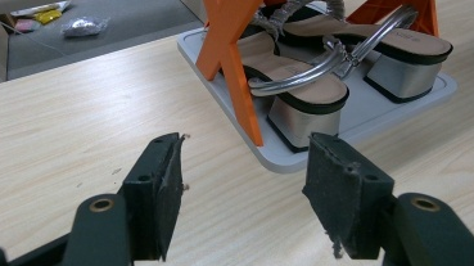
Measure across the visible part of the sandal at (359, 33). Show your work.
Physical span ≈ 18.7 cm
Endpoints: (289, 1), (438, 70)
Span in pixels = √((438 - 289)² + (70 - 1)²) = 164 px
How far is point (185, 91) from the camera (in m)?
0.32
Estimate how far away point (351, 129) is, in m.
0.26
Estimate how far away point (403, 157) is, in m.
0.25
